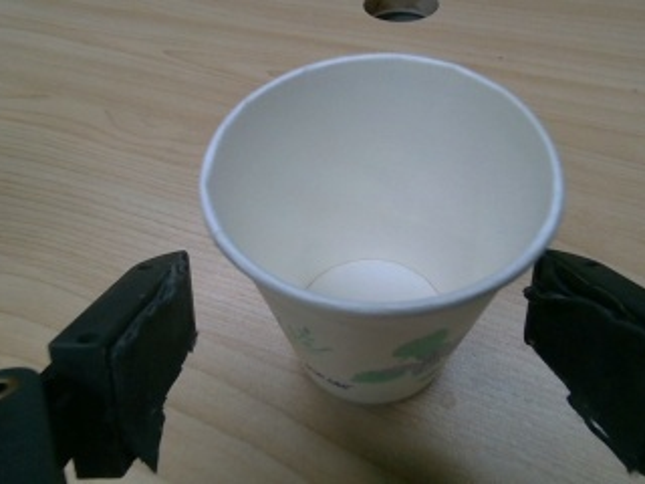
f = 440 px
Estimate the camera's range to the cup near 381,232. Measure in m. 0.134
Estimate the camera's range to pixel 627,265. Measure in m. 0.159
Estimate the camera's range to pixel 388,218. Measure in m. 0.128
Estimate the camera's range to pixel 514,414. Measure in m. 0.131
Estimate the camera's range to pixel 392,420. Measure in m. 0.133
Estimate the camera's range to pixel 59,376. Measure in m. 0.063
